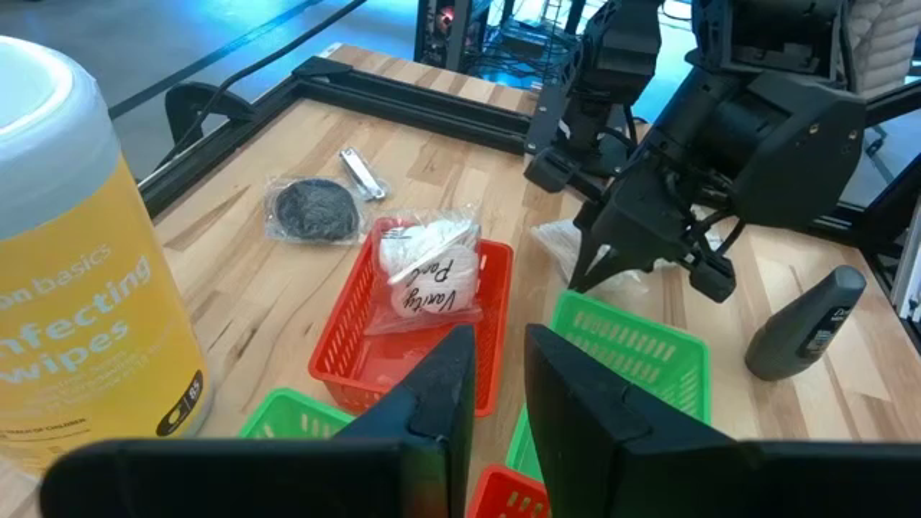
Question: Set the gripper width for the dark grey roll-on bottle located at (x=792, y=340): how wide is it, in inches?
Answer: 1.7 in

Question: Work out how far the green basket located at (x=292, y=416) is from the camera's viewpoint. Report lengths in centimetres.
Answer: 26.8 cm

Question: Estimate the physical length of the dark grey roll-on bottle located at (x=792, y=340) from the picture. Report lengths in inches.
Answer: 4.2 in

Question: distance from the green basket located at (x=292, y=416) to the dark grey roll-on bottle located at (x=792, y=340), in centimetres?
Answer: 36.3 cm

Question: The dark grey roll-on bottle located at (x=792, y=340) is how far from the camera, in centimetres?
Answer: 35.5 cm

